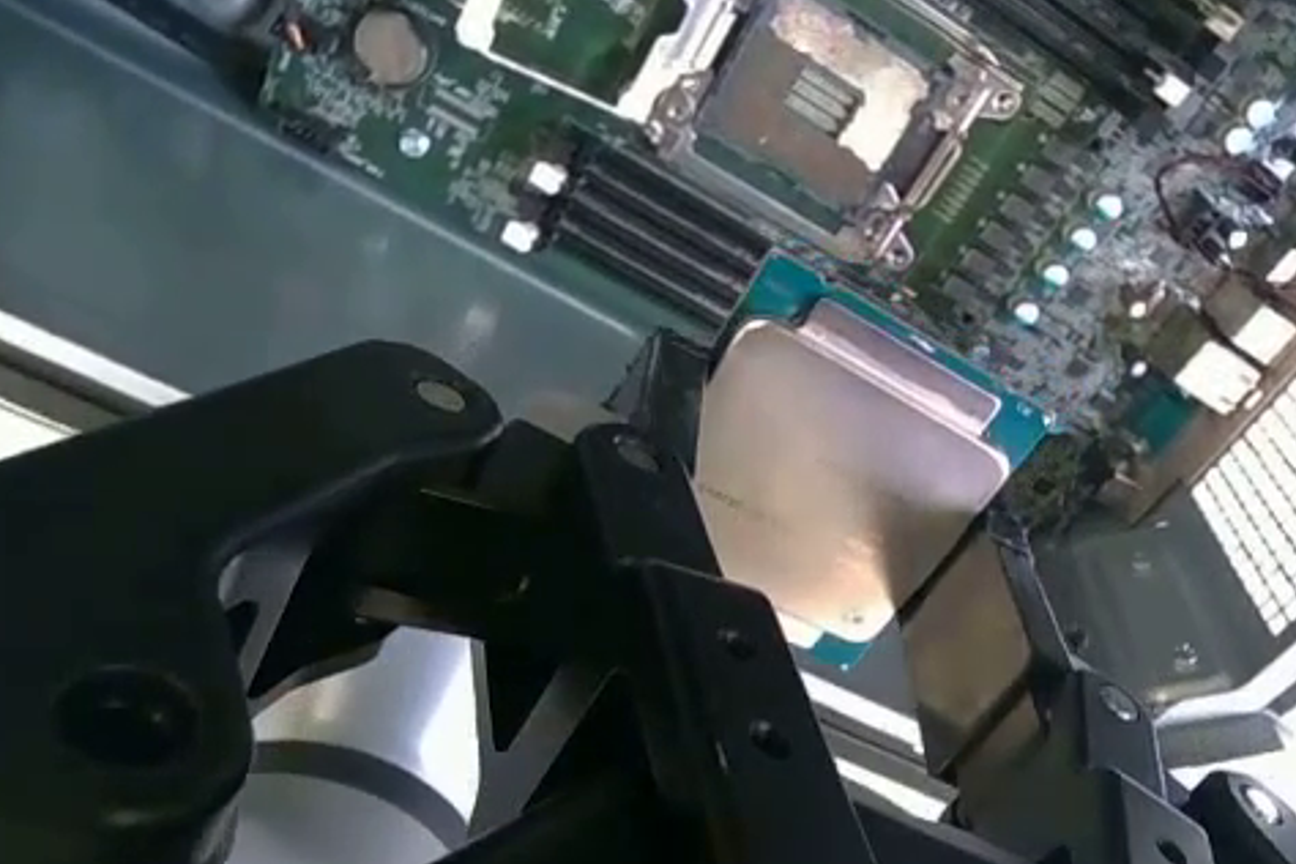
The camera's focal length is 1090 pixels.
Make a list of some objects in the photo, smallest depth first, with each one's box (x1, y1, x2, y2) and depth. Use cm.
- black RAM slot: [574, 150, 771, 276], 33.3 cm
- black RAM slot: [552, 197, 746, 328], 34.2 cm

